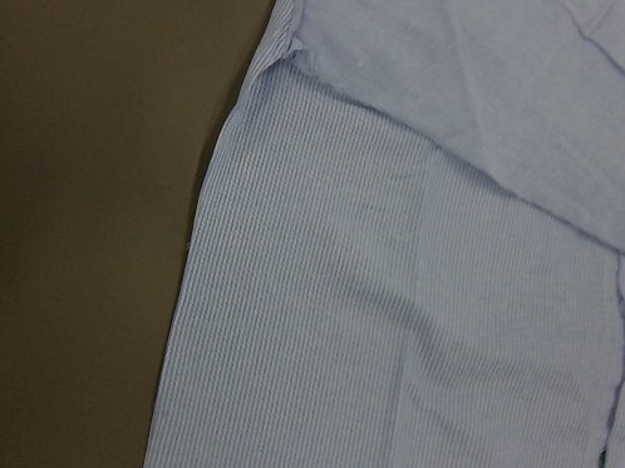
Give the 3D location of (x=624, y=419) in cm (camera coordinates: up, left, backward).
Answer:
(-11.0, -18.4, -35.2)

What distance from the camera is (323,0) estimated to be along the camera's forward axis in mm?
339

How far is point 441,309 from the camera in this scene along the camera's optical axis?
33.5 centimetres

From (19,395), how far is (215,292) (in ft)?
0.351

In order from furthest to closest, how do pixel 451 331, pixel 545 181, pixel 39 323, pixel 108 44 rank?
pixel 545 181
pixel 451 331
pixel 108 44
pixel 39 323

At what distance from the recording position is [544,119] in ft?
1.195

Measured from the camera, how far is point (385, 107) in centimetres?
34.1

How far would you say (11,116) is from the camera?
11.68 inches

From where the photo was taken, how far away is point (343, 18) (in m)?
0.340

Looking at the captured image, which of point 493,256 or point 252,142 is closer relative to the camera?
point 252,142

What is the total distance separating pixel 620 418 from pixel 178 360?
0.259 metres

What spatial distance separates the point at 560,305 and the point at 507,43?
0.539 ft

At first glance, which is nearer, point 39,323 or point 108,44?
point 39,323

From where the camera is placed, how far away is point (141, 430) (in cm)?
29.6

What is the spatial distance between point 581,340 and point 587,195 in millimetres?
89

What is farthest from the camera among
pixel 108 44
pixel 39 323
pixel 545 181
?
pixel 545 181

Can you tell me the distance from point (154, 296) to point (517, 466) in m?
0.222

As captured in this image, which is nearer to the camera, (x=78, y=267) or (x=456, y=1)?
(x=78, y=267)

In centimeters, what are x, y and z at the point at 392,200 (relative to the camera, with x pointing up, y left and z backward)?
(2.0, -4.6, -34.0)

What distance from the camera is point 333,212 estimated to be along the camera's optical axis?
1.079 feet

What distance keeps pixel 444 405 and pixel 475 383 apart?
0.022m

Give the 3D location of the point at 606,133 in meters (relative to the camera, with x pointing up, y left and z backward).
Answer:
(0.064, -0.187, -0.374)

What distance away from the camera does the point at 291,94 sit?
33.0cm
